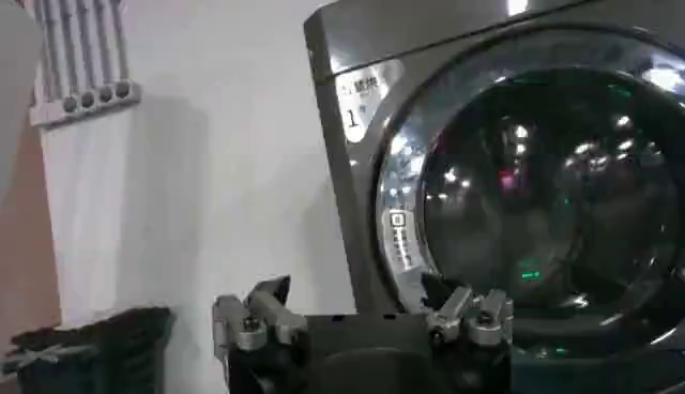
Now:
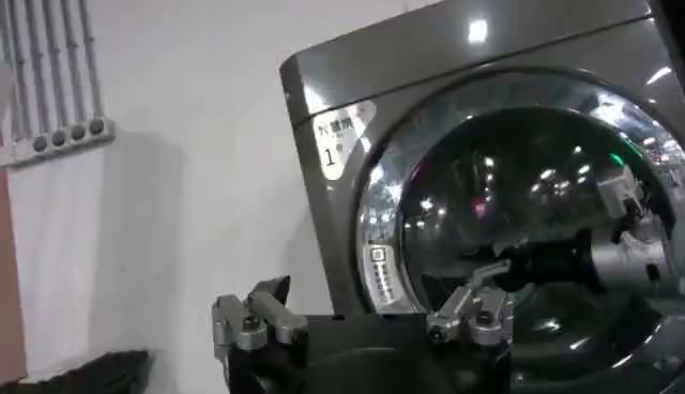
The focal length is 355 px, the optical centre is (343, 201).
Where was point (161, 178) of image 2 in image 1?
[184, 142]
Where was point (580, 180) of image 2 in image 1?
[621, 155]
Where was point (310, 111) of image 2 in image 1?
[334, 70]
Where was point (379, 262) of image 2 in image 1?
[398, 228]
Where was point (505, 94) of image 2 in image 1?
[545, 55]
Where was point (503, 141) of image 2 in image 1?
[538, 108]
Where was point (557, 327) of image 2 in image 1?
[584, 303]
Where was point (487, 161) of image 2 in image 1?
[519, 129]
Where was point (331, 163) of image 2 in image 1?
[353, 124]
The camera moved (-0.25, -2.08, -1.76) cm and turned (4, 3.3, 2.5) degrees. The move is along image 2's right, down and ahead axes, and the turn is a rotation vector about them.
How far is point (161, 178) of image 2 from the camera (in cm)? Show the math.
Same point in image 1: (184, 142)
Lens distortion: small
Without the rotation = (184, 142) rotated by (-4, -3.3, -2.5) degrees = (158, 173)
Disparity in y = 173 - 178 = -5 px, too small to triangulate
Estimated depth: about 158.8 cm
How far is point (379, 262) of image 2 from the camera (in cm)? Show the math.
Same point in image 1: (398, 228)
Lens distortion: small
Without the rotation = (398, 228) rotated by (-4, -3.3, -2.5) degrees = (379, 251)
Disparity in y = 251 - 262 = -11 px
Pixels from centre = 251 - 201 = 50 px
Depth = (focal length * move down - pixels from centre * move ahead) / disparity = (355 * (-2.08) - 50 * (-1.76)) / (-11) = (-738.4 - (-88)) / (-11) = -650.4 / (-11) = 59.1 cm
